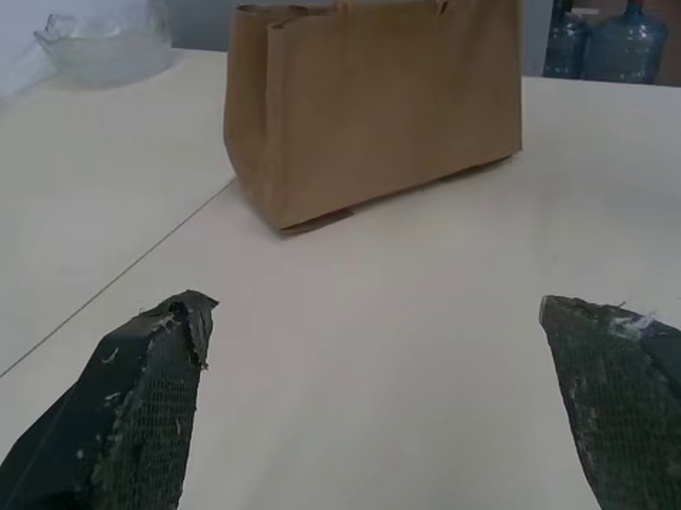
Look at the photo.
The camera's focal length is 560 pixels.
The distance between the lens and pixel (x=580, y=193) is 39.0 cm.
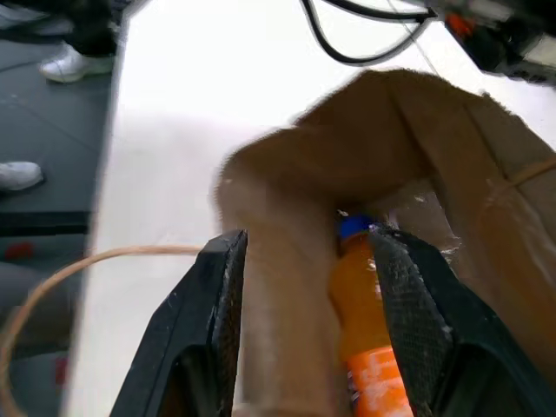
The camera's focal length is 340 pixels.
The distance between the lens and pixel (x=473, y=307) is 6.2 cm.
